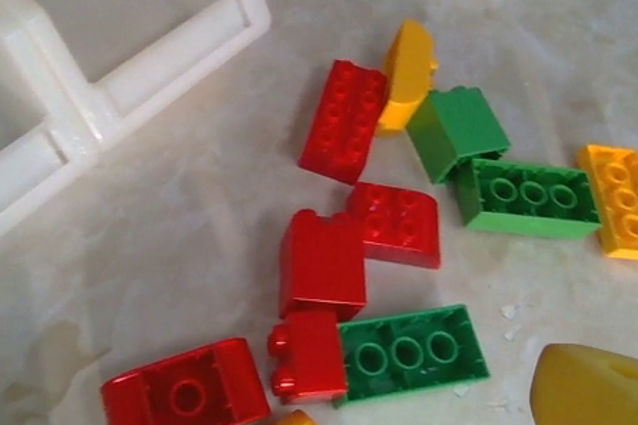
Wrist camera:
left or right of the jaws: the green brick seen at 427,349 right
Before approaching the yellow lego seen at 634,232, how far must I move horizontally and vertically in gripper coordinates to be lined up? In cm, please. right 20.2 centimetres, down 8.9 centimetres
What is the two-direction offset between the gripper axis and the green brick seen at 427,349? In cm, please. right 7.3 centimetres, down 10.0 centimetres
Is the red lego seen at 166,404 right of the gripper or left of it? left
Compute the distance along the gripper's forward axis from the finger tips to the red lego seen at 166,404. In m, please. 0.082 metres
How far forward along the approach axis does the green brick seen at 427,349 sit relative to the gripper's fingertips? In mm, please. 108 millimetres
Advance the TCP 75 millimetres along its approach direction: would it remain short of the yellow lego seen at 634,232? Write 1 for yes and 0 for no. 1
